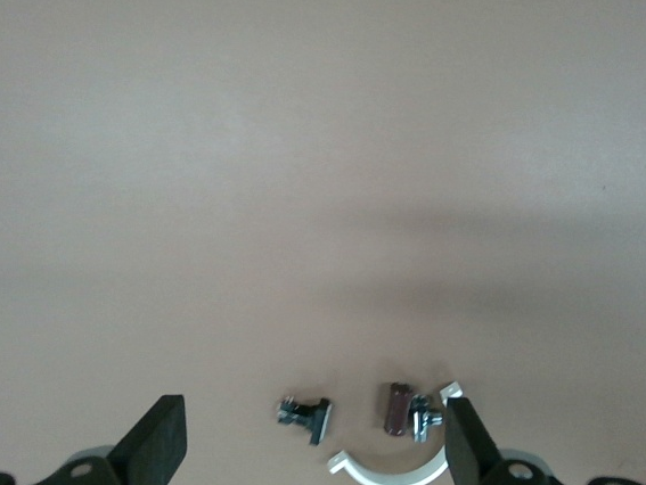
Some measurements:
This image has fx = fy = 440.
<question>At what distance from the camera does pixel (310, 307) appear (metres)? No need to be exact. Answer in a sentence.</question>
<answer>The z-distance from the camera to pixel (310, 307) is 0.55 m.</answer>
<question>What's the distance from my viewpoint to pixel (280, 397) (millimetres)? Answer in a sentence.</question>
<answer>The distance from the camera to pixel (280, 397) is 570 mm.</answer>
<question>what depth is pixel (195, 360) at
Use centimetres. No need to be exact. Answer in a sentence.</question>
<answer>In camera coordinates, pixel (195, 360) has a depth of 56 cm.</answer>
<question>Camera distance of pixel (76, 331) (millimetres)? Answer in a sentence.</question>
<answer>Relative to the camera, pixel (76, 331) sits at a depth of 561 mm.</answer>
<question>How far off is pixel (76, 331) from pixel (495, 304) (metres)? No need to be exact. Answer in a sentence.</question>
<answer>The Euclidean distance from pixel (495, 304) to pixel (76, 331) measures 0.53 m.</answer>
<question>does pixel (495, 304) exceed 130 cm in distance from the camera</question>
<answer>No</answer>
